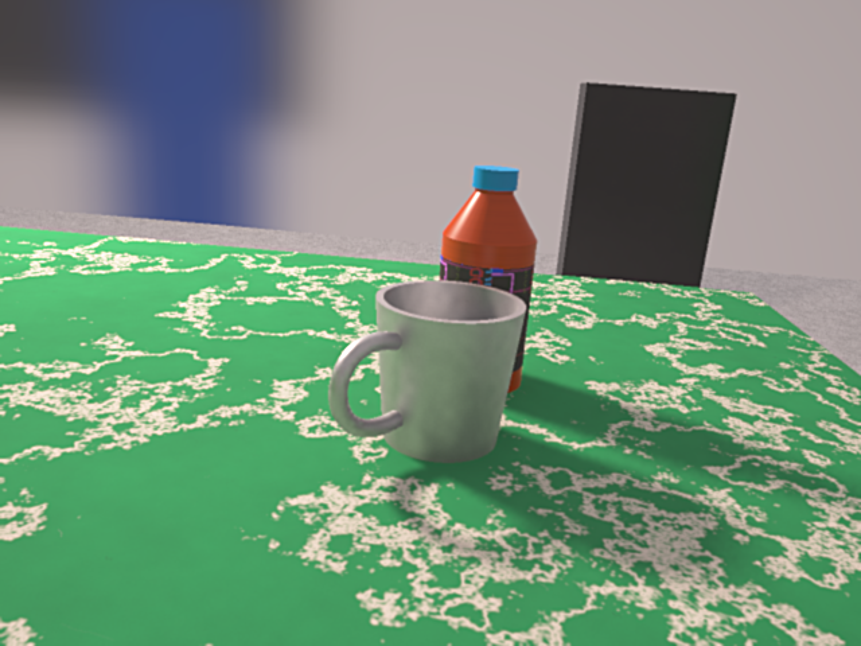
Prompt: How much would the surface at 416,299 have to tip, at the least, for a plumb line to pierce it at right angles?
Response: 85 degrees

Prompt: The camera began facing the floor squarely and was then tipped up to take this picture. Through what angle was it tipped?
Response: 72 degrees

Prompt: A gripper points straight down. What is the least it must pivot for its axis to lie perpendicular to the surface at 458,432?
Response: 84 degrees

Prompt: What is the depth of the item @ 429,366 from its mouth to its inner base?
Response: 82 millimeters

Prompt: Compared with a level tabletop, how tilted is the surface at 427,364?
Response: 84 degrees

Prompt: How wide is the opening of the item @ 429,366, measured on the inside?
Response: 76 millimeters

